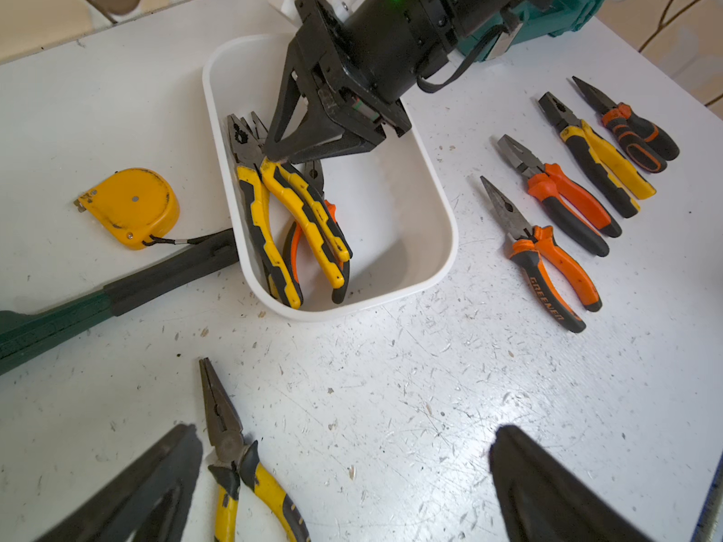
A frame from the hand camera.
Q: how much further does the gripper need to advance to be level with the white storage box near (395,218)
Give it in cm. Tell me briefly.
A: 23.0 centimetres forward.
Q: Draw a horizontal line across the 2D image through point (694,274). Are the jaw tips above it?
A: No.
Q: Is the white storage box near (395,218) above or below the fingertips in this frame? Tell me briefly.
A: The white storage box near (395,218) appears above the fingertips in the frame.
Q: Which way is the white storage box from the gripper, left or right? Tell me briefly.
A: Right, judging by the image.
